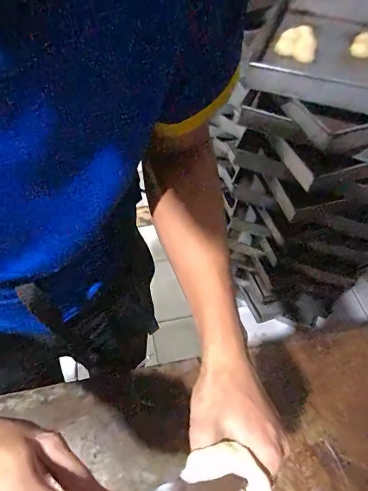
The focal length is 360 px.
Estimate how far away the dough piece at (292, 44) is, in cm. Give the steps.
Edges: (273, 46), (317, 46)
Real span ≈ 11.2 cm
Span in pixels = 317 - 273 = 44 px
Distance from the camera = focal length · real span / span in pixels = 360 · 11.2 / 44 = 91.6 cm
